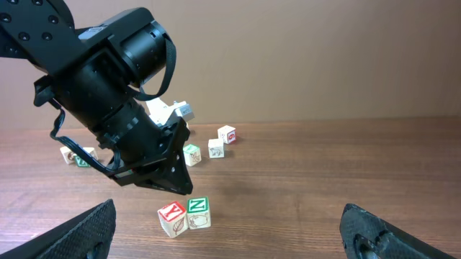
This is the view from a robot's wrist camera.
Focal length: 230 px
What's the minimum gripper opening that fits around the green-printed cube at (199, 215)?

approximately 1.2 inches

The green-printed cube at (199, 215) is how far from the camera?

approximately 12.5 inches

